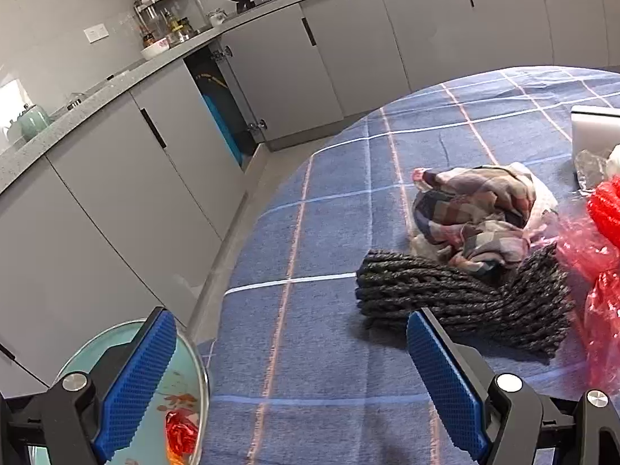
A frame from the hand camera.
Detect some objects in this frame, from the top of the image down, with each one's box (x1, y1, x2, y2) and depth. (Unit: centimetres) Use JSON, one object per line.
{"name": "green teapot", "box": [16, 105, 51, 141], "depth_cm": 101.8}
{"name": "plaid cloth", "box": [412, 164, 535, 277], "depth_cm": 17.5}
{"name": "black braided rope bundle", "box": [355, 244, 573, 357], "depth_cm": 13.4}

